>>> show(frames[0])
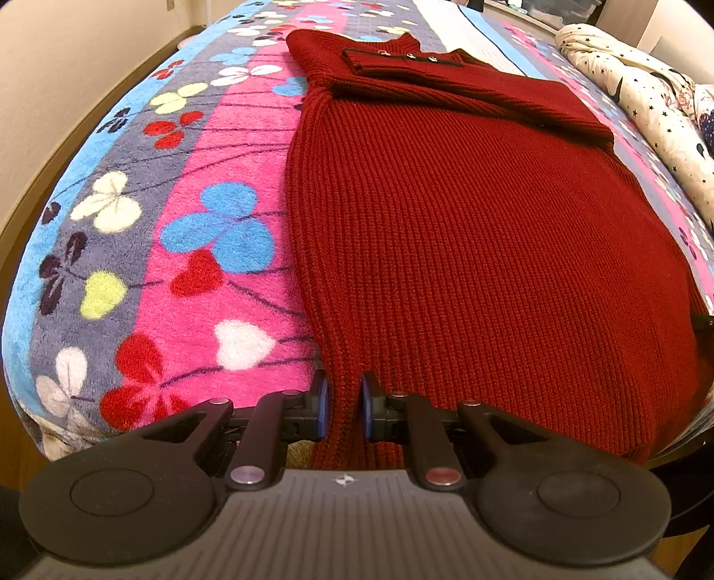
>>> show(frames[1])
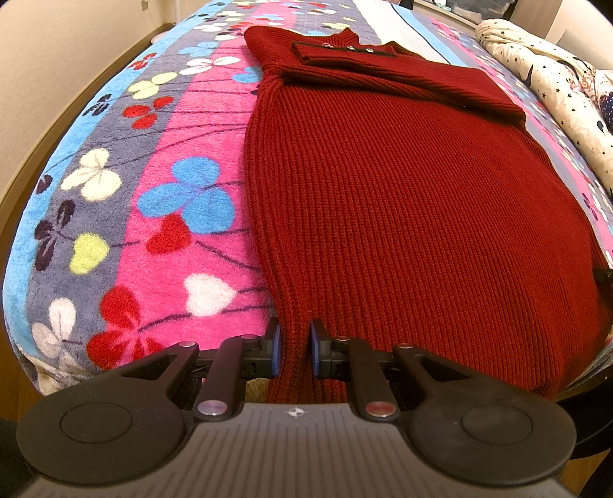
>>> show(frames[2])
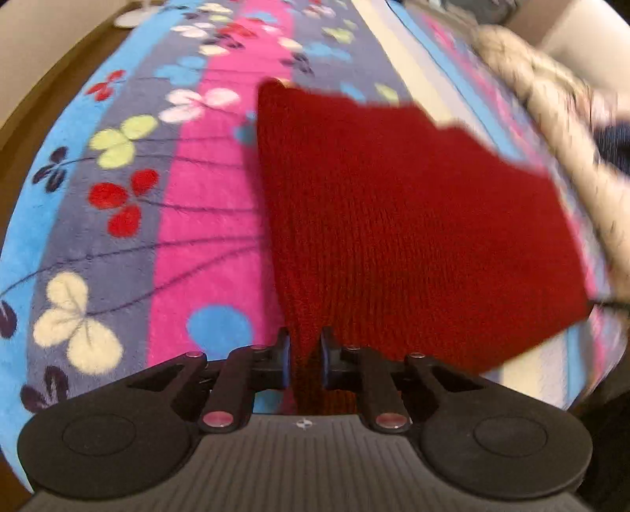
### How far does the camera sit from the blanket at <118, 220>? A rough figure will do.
18 centimeters

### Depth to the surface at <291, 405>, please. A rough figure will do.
16 centimeters

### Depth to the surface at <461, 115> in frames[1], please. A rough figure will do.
32 centimeters

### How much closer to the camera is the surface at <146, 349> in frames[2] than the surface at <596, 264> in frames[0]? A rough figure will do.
7 centimeters

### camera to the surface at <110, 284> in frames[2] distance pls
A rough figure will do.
16 centimeters

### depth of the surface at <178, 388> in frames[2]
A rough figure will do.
7 centimeters

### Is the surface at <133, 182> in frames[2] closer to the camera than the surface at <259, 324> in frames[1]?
No

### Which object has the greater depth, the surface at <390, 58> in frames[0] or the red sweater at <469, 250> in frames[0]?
The surface at <390, 58> in frames[0]

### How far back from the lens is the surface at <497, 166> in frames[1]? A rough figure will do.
27 centimeters

